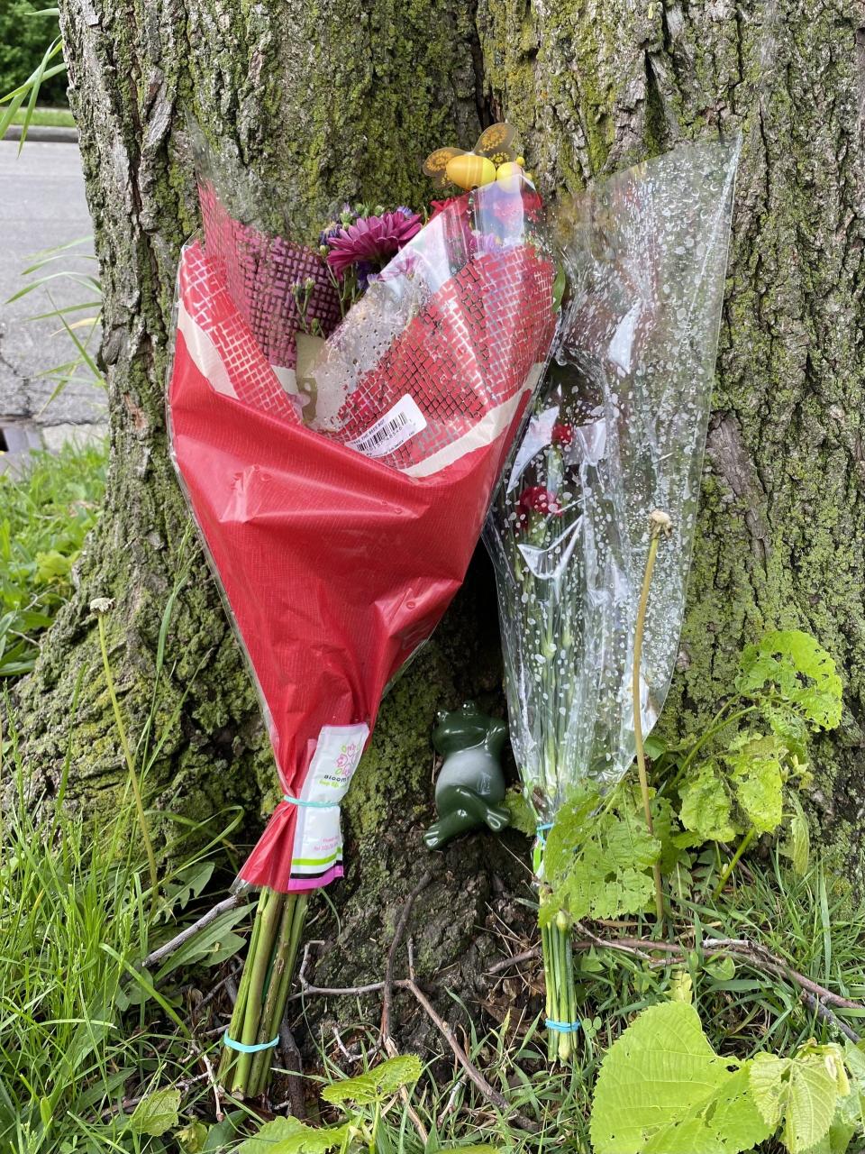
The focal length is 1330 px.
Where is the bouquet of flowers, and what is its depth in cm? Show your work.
Position in the image: (341, 487)
Endpoints: (238, 1089), (396, 210)
Size in pixels = √((396 - 238)² + (1089 - 210)²) = 893 px
Real size ≈ 50.0 cm
Distance from the camera = focal length · real size / size in pixels = 1330 · 50.0 / 893 = 74.5 cm
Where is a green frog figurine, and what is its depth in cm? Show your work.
Position in the image: (468, 774)
Endpoints: (462, 832), (473, 703)
Size in pixels = √((473 - 462)² + (832 - 703)²) = 129 px
Real size ≈ 8.3 cm
Distance from the camera = focal length · real size / size in pixels = 1330 · 8.3 / 129 = 85.6 cm
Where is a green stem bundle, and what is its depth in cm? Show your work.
Position in the image: (263, 992)
Endpoints: (238, 1095), (286, 894)
Size in pixels = √((286 - 238)² + (1095 - 894)²) = 207 px
Real size ≈ 12.1 cm
Distance from the camera = focal length · real size / size in pixels = 1330 · 12.1 / 207 = 77.7 cm
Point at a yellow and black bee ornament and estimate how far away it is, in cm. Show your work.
Position in the image: (478, 160)
Endpoints: (425, 173), (518, 151)
Size in pixels = √((518 - 425)² + (173 - 151)²) = 96 px
Real size ≈ 5.5 cm
Distance from the camera = focal length · real size / size in pixels = 1330 · 5.5 / 96 = 76.2 cm
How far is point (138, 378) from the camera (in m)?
0.900
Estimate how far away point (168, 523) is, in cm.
91.6
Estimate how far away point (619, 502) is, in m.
0.798
